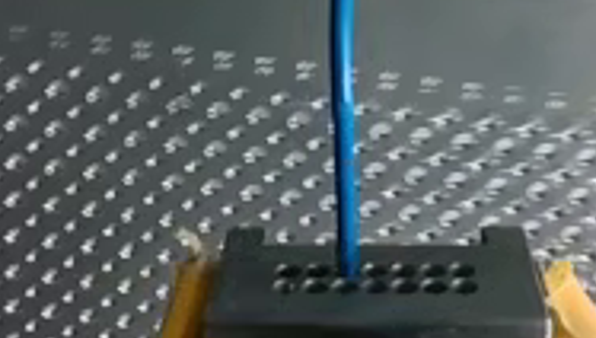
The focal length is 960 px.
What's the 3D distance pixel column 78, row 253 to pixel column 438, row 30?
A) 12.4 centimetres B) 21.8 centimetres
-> B
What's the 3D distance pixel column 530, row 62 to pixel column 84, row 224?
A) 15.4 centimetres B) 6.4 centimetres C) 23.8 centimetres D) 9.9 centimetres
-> C
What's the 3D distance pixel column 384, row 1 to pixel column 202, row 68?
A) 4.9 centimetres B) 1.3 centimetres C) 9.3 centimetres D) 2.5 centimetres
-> C
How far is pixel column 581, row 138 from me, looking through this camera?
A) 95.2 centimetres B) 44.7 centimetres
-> B
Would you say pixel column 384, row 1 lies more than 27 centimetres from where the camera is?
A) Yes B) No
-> A
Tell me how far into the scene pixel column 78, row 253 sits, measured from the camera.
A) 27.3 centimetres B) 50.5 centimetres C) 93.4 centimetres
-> B
